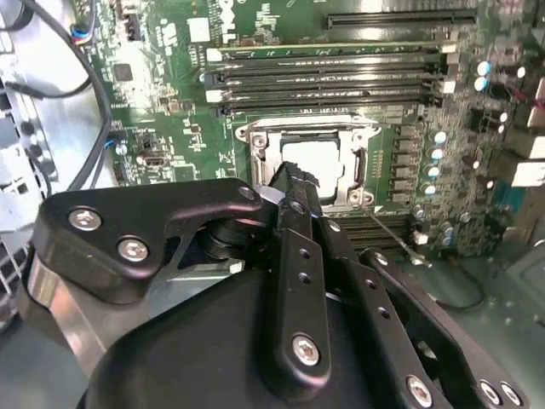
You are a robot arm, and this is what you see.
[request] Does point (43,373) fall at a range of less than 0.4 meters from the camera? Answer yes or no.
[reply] Yes.
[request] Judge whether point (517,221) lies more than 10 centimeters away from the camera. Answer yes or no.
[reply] Yes.
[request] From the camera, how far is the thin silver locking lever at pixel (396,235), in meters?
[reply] 0.277 meters.
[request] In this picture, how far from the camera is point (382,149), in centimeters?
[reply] 24.6 centimeters.
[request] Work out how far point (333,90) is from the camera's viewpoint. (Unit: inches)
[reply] 8.8 inches.
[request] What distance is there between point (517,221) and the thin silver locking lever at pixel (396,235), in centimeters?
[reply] 8.9 centimeters.
